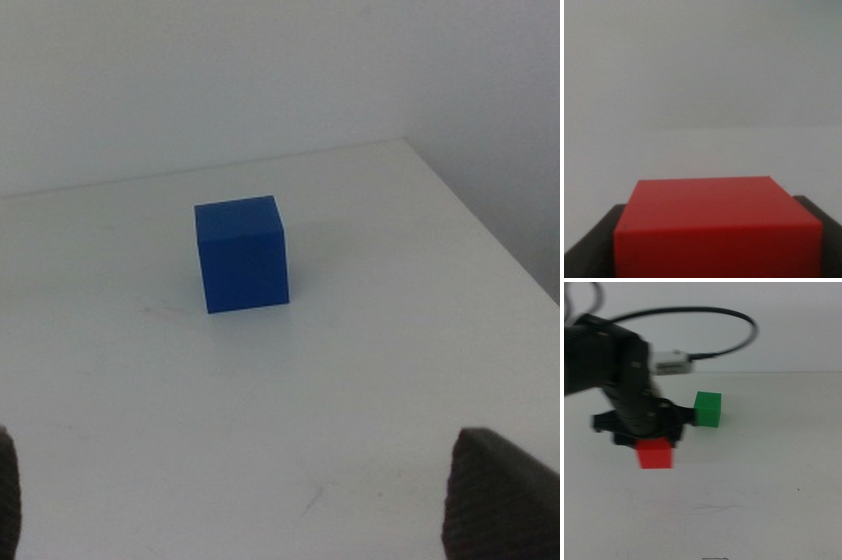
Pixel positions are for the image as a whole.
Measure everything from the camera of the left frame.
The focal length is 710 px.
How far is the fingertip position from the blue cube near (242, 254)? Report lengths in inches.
Something like 12 in.

